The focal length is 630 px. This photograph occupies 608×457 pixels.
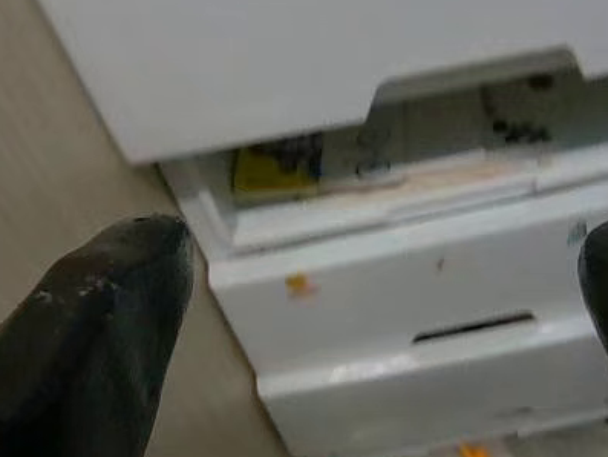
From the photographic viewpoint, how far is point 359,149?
524 mm

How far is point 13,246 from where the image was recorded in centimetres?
25.9

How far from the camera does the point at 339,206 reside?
0.50 m

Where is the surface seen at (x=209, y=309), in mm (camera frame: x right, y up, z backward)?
(-76, -65, -511)

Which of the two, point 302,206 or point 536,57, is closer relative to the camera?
point 536,57

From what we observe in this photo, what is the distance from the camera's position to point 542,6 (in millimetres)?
306

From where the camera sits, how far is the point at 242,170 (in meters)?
0.51

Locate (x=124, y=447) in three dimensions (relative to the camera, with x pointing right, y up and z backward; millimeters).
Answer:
(-21, -26, -77)

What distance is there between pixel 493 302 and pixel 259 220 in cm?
21.7

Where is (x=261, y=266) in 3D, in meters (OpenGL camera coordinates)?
(-0.033, -0.030, -0.498)

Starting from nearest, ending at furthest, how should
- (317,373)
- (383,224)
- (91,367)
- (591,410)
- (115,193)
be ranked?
(91,367), (115,193), (383,224), (317,373), (591,410)

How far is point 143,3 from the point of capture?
298 mm

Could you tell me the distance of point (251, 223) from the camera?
1.655 feet

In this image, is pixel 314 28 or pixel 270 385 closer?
pixel 314 28

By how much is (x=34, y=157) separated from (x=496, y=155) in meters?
0.34

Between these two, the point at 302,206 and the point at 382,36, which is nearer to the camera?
the point at 382,36

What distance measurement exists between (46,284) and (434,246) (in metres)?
0.43

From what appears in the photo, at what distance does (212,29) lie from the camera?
12.13 inches

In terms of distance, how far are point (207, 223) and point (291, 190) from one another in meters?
0.07

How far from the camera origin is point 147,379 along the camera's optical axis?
0.08 meters

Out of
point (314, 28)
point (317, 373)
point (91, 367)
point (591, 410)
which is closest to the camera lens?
point (91, 367)

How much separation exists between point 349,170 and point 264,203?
75 millimetres

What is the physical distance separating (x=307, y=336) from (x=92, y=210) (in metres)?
0.27
